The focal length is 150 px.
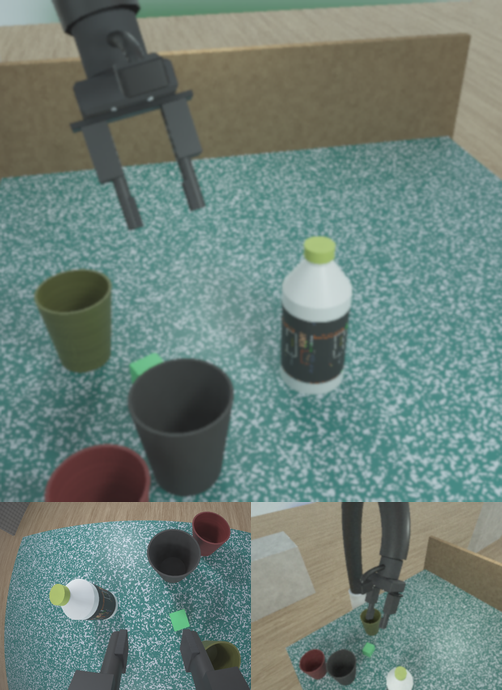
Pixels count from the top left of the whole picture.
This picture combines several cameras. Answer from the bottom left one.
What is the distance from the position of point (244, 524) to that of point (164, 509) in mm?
669

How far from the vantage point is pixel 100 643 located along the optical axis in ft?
1.120

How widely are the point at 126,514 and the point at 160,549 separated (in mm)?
989

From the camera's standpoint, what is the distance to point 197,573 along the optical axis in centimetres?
30.1

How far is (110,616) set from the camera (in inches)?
12.74

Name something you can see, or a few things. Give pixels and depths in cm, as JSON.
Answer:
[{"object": "block", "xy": [179, 620], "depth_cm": 27.3}, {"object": "bottle", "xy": [84, 600], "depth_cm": 22.2}, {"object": "cup", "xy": [173, 554], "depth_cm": 30.8}]

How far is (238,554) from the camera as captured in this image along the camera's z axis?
277 millimetres

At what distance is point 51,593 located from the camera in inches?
7.80

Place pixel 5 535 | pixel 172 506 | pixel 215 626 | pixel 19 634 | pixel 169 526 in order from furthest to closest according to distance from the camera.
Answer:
pixel 5 535 → pixel 172 506 → pixel 19 634 → pixel 169 526 → pixel 215 626

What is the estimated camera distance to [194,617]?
0.291m

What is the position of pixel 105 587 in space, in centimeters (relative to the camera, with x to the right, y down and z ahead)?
(-4.8, -2.0, 35.8)

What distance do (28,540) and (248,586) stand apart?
743mm

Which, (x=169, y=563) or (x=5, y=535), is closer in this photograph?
(x=169, y=563)

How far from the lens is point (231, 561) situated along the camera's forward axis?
0.281 metres

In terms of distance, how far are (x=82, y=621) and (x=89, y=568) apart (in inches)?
5.38

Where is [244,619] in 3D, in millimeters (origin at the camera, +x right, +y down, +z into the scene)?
(264, 53, 255)

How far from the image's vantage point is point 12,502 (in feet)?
4.394
